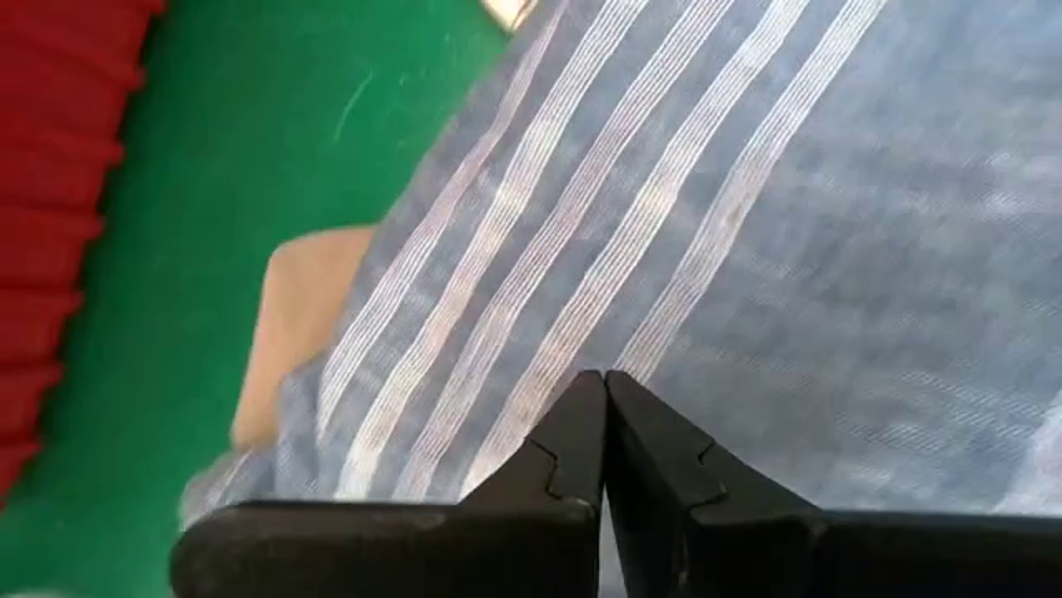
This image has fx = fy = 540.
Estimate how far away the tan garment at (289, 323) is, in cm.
21.1
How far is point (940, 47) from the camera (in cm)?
15.1
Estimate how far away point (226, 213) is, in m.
0.212
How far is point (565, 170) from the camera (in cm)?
16.3
